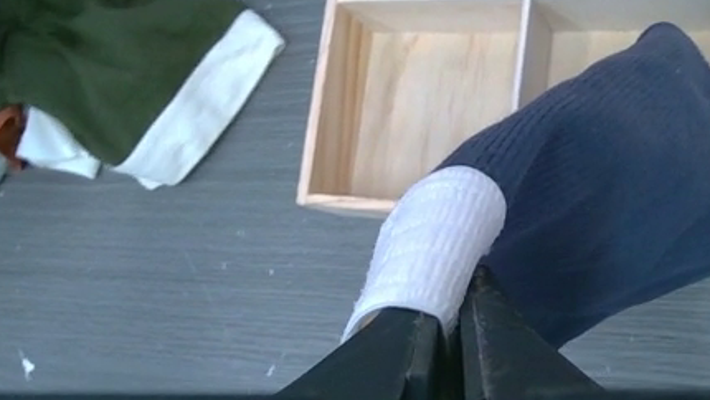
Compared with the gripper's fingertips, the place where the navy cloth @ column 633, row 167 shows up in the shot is higher.
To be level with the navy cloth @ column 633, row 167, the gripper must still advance 0.032 metres.
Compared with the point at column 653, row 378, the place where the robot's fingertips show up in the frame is higher.
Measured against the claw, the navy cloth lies right.
